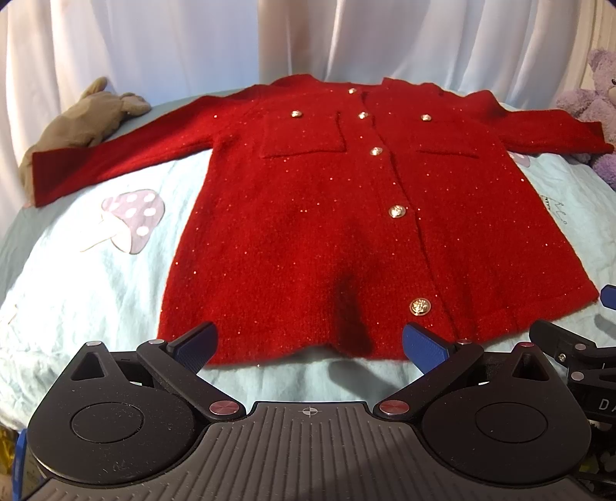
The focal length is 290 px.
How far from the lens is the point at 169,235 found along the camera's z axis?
0.927 feet

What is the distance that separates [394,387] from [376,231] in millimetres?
136

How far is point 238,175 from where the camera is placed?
31.0 centimetres

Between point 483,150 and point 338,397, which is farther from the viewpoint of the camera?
point 483,150

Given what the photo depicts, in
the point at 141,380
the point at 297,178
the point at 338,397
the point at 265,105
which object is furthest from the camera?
the point at 265,105

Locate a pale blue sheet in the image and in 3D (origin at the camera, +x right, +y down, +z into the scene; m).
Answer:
[89, 292], at (-0.232, 0.041, 0.242)

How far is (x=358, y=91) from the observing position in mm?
464

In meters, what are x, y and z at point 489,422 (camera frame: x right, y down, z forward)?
(0.042, 0.038, 0.048)

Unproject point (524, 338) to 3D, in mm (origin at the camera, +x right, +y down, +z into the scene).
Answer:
(185, 71, 185)

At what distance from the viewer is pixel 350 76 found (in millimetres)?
561

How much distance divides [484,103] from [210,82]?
1.904 ft

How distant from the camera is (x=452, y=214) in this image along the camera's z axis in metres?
0.268

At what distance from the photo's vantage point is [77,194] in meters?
0.353

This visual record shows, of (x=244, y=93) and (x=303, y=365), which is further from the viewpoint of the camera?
(x=244, y=93)

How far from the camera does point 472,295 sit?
0.684ft

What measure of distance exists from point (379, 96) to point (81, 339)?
574 millimetres

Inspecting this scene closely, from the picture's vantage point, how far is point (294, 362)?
18.6 centimetres

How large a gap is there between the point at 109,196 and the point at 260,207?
0.813 ft

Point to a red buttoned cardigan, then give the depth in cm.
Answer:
(330, 239), 24.5 cm
